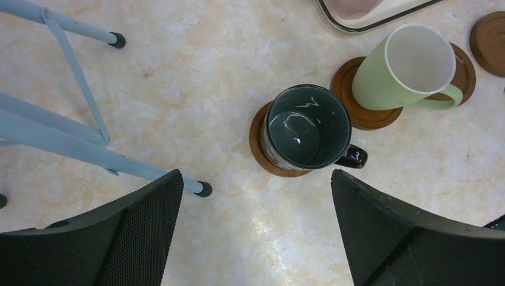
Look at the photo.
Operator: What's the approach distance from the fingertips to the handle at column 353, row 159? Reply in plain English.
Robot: Along the gripper's pointing direction, the handle at column 353, row 159 lies ahead of the fingertips by 3.3 inches.
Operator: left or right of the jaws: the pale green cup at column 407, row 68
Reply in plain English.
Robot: Relative to my fingers, the pale green cup at column 407, row 68 is on my right.
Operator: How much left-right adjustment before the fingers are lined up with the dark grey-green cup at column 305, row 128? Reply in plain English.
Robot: The horizontal offset in the image from the tool tip to the dark grey-green cup at column 305, row 128 is 2.6 inches to the right.
